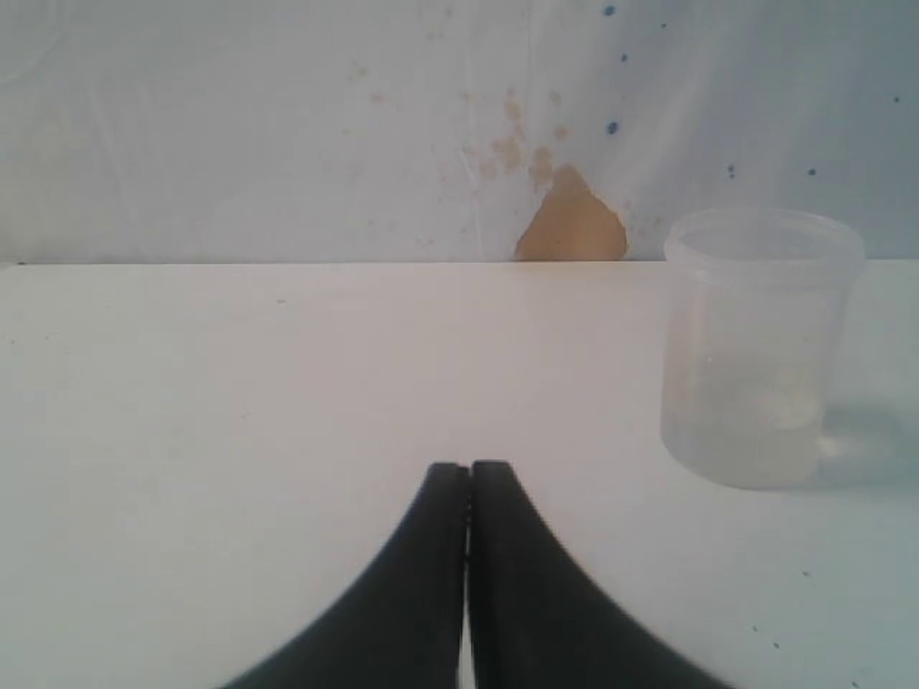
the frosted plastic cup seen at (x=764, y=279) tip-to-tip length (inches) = 6.2
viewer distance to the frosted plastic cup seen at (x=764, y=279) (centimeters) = 34.6
